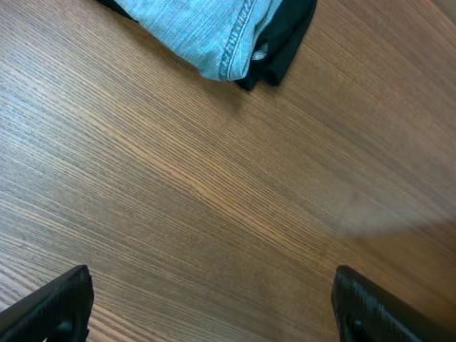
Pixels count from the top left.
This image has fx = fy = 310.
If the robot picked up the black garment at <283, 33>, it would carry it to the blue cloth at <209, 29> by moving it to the left in the frame.
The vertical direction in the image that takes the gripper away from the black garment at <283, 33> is down.
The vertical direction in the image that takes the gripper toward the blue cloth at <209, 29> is up.
